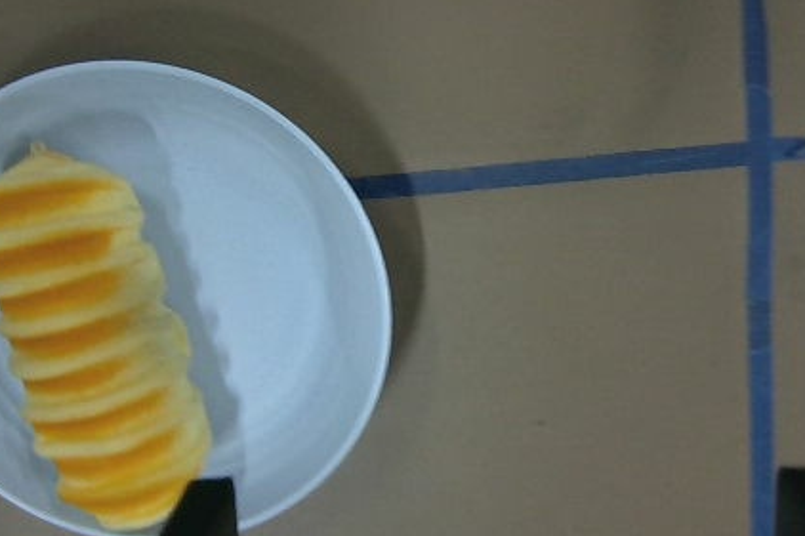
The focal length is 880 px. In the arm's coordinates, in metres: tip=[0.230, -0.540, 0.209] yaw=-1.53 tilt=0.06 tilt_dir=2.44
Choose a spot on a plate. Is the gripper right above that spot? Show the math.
Plate: pixel (260, 231)
Where the gripper would land: (487, 245)
Error right in the picture ≈ -0.095 m
Error up in the picture ≈ 0.007 m
Picture right, in the arm's axes = (cos(yaw), sin(yaw)) = (cos(-1.53), sin(-1.53)) = (0.041, -0.999)
Picture up, in the arm's axes = (-sin(yaw), cos(yaw)) = (0.999, 0.041)
Move = error right · picture right + error up · picture up = -0.095 · (0.041, -0.999) + 0.007 · (0.999, 0.041) = (0.003, 0.095) m
New position = tip + move = (0.230, -0.540) + (0.003, 0.095) = (0.233, -0.445) m
Distance to move = √(0.003² + 0.095²) = 0.095 m
Lined up (within 0.02 m)? 0.095 ≥ 0.02, so no
